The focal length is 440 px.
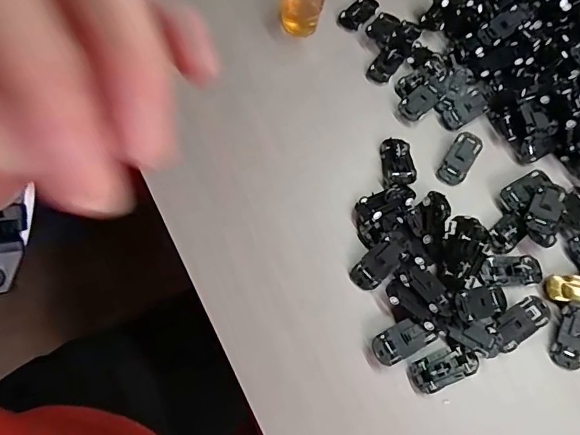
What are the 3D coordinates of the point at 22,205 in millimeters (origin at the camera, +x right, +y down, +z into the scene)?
(-155, -7, 267)

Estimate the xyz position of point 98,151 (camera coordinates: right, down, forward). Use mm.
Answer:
(-37, -13, 88)

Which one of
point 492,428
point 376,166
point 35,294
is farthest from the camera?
point 35,294

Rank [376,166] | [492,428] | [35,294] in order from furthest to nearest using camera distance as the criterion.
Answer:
[35,294] > [376,166] > [492,428]

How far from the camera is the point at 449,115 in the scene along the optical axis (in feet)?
1.686

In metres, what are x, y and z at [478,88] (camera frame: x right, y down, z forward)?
(0.227, -0.155, 0.525)

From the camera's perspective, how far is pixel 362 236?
1.486 feet

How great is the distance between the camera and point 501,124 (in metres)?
0.508

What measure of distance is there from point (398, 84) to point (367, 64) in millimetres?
48

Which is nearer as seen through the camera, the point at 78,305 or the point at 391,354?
the point at 391,354

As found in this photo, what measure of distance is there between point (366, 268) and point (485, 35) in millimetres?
331

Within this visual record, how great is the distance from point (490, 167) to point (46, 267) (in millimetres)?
1052

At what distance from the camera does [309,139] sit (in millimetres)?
502

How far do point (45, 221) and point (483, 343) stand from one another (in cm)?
103.2

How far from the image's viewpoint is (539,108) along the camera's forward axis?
491mm

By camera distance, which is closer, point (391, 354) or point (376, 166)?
point (391, 354)

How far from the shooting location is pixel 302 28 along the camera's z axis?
55.2 centimetres

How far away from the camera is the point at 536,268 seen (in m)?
0.441

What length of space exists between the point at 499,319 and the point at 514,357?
3.8 centimetres

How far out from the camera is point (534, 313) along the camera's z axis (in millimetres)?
415

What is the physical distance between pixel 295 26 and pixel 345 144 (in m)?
0.174

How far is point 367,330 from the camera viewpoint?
0.422 meters

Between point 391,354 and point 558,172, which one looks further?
point 558,172
